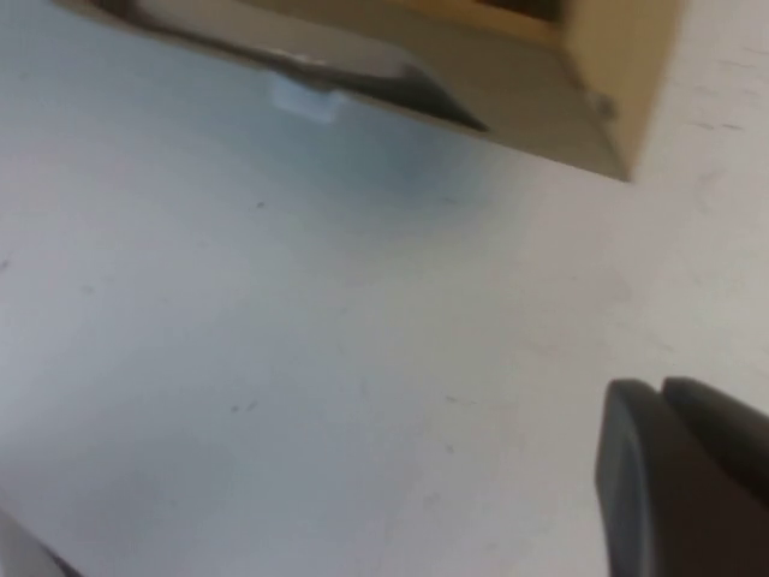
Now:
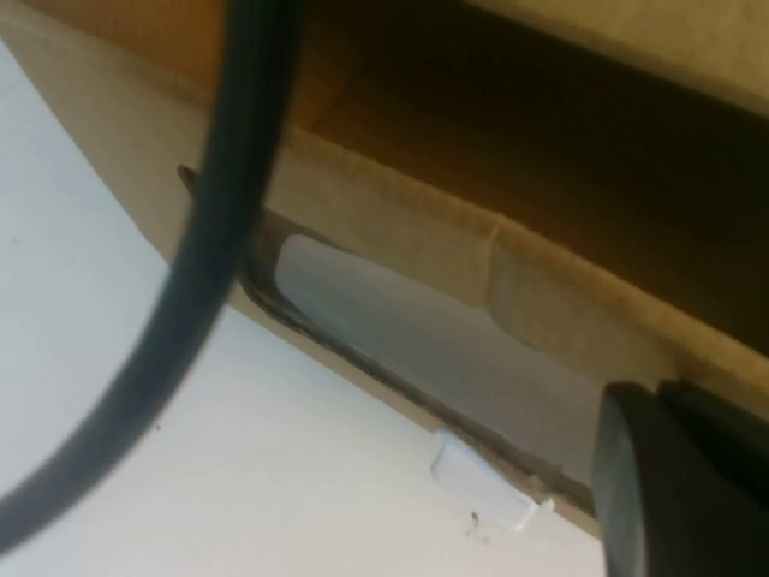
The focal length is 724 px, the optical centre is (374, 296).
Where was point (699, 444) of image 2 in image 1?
on the gripper
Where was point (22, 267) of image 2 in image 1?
out of view
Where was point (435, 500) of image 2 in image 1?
out of view
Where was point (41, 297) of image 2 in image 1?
out of view
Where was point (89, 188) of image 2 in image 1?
out of view
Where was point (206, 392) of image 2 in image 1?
out of view
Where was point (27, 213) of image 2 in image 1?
out of view
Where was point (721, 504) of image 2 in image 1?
on the gripper
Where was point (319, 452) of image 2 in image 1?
out of view
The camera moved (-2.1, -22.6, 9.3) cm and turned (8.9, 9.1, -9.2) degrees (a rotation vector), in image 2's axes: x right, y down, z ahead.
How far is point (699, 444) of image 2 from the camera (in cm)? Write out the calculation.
In image 1: it moves with the camera, so can't triangulate
Depth by eye: about 9.5 cm
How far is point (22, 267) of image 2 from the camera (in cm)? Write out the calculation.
In image 1: out of view, so can't triangulate
Depth by eye: about 49.4 cm
